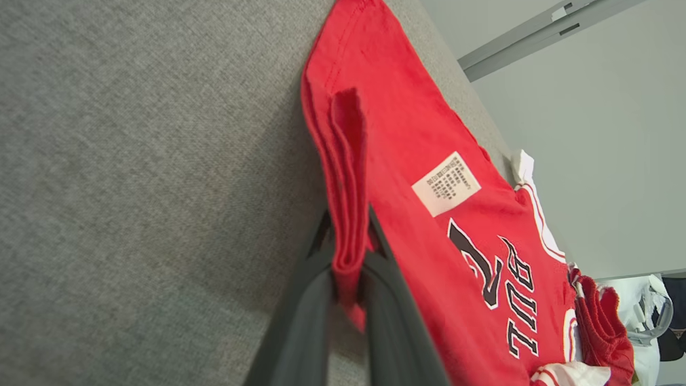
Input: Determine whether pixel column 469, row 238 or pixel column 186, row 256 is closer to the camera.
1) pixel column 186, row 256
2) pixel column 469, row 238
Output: 1
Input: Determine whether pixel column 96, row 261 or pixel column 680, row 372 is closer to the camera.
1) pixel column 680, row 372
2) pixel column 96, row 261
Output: 2
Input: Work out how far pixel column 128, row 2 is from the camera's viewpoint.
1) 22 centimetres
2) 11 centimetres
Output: 2
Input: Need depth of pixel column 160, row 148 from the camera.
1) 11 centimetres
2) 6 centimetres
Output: 1
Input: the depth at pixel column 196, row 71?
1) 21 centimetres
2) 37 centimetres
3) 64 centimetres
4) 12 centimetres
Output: 4
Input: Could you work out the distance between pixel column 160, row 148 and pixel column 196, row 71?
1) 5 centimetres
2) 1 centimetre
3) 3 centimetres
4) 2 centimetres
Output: 3
